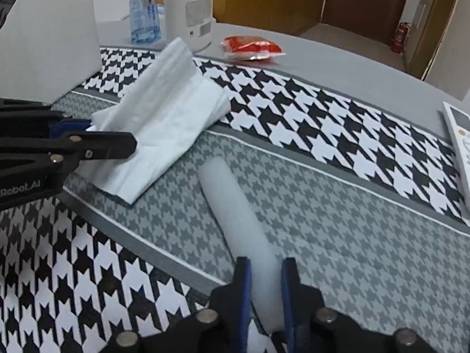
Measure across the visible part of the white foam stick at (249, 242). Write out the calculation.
Actual size ≈ 2.0 cm
Edge pixels: (230, 251), (265, 236)
Size in the image = √((265 - 230)² + (251 - 236)²) = 38 px
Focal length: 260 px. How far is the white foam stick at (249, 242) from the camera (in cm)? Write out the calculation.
Depth = focal length · actual size / size in the image = 260 · 2.0 / 38 = 13.7 cm
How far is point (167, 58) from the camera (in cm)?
16.8
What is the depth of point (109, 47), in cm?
33.1
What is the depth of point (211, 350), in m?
0.07
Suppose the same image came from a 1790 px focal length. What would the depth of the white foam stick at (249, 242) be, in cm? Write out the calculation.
Depth = focal length · actual size / size in the image = 1790 · 2.0 / 38 = 94.2 cm
